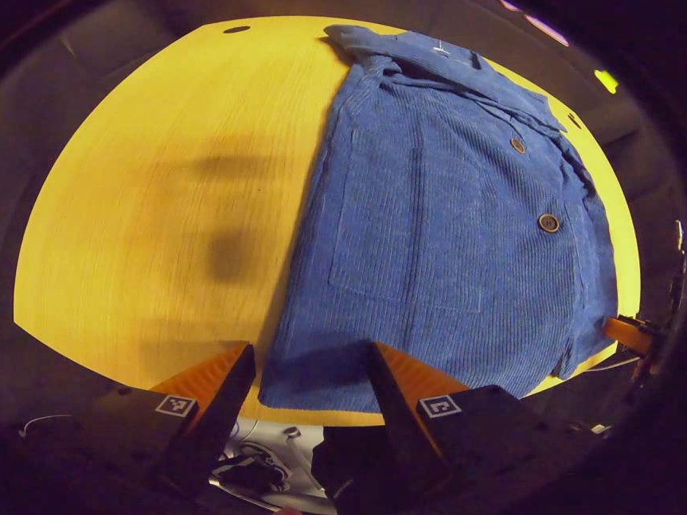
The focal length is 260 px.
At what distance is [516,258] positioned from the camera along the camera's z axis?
18.5cm

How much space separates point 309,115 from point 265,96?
0.060m

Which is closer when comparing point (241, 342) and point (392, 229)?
point (241, 342)

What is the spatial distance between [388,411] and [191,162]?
24.2cm

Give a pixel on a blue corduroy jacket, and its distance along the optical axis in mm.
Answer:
[435,209], 187 mm

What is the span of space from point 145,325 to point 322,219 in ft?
0.521

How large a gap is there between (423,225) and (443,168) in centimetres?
6.8

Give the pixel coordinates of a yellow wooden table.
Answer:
[158,209]

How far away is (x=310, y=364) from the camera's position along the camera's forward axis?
14.8 centimetres

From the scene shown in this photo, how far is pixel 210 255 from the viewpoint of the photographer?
15.8 cm

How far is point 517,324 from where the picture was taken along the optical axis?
0.557 ft

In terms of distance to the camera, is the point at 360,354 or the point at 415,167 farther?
the point at 415,167

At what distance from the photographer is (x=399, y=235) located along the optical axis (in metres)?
0.179

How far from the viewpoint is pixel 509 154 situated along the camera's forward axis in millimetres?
207

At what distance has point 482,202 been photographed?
19.6 centimetres

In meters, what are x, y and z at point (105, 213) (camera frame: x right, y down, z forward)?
(-0.209, -0.048, 0.149)

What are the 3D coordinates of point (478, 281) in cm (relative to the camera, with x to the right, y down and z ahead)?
(10.6, 2.0, 17.8)

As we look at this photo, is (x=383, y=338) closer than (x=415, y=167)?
Yes

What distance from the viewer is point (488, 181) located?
0.667 ft
